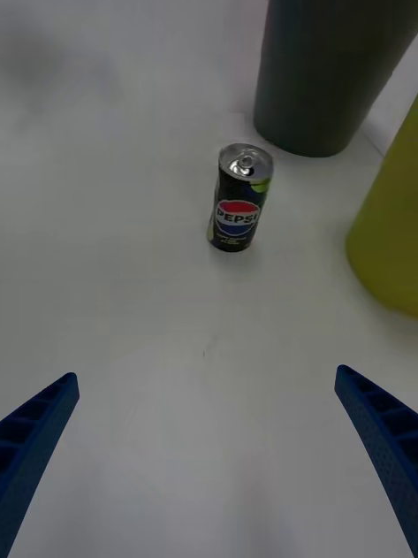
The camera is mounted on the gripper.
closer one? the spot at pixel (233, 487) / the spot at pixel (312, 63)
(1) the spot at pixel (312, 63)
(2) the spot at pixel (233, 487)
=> 2
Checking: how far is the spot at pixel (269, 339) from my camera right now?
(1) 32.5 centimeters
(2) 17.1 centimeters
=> 1
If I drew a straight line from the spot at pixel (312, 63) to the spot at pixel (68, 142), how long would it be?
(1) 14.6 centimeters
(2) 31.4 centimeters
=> 2
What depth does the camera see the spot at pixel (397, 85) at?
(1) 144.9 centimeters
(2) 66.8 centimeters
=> 2
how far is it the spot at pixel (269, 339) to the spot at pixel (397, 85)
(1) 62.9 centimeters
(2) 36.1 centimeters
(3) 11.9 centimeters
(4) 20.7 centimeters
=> 1
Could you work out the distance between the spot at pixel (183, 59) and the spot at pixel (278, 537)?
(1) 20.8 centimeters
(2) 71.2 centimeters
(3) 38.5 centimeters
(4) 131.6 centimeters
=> 2
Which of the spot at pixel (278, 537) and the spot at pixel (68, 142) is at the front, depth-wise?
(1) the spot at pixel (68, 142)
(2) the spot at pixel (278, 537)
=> 2
